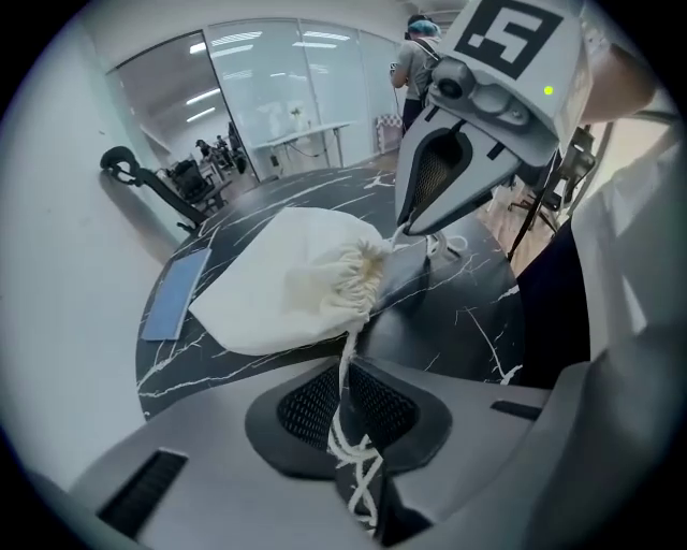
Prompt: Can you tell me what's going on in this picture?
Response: A fisheye view shows two grey gripper devices at a dark marbled table, with a cream drawstring pouch lying on it and an office-like room behind.

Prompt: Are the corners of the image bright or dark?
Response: The corners are dark because of the round fisheye view.

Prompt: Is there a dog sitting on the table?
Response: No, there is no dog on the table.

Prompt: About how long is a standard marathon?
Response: About 42 kilometres

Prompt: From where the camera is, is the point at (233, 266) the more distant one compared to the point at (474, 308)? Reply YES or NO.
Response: YES

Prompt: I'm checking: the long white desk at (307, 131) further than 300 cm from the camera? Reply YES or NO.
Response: NO

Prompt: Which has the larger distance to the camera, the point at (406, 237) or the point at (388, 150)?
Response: point at (388, 150)

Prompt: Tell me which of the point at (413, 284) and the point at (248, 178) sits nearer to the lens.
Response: point at (413, 284)

